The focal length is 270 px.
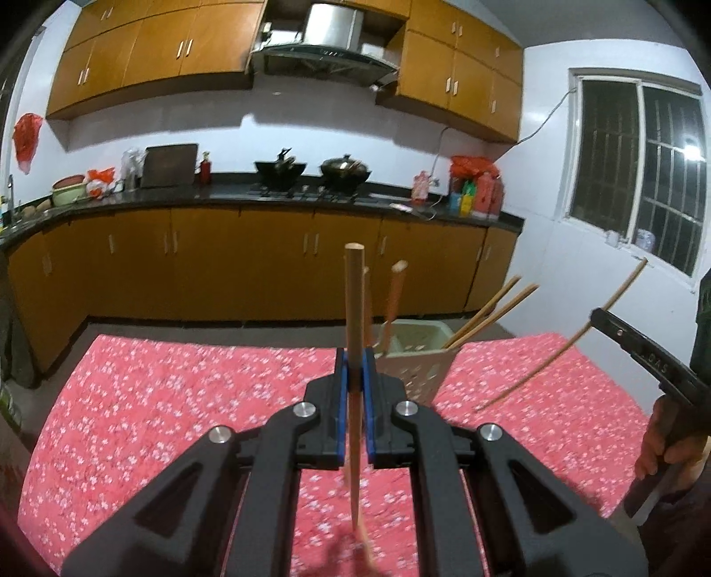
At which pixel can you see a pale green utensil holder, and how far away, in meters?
(415, 355), 0.289 meters

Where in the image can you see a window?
(640, 173)

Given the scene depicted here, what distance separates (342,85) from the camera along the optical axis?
152.2 cm

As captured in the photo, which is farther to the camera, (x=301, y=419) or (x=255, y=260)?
(x=255, y=260)

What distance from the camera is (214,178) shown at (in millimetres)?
1548

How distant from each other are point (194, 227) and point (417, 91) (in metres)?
1.526

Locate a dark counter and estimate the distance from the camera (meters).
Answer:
[266,195], 1.303 meters

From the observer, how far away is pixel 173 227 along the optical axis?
113.2 cm

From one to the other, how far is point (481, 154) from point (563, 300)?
56.53 inches

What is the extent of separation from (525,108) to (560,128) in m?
0.398

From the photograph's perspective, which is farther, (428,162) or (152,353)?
(428,162)

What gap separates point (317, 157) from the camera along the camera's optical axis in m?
1.714

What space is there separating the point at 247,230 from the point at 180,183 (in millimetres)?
769

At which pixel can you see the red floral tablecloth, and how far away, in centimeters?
(177, 399), 31.2 centimeters

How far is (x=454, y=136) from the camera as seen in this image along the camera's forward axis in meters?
1.899

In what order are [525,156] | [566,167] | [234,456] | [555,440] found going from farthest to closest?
[525,156], [566,167], [555,440], [234,456]

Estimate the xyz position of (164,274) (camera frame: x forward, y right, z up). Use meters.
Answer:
(1.217, -1.027, 0.081)

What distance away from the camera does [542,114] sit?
1373mm

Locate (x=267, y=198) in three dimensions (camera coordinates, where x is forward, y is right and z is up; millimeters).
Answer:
(1250, -429, 449)

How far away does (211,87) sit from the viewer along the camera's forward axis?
1219mm

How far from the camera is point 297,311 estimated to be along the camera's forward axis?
5.135 ft

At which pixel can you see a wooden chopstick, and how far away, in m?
[354, 302], 0.095 m
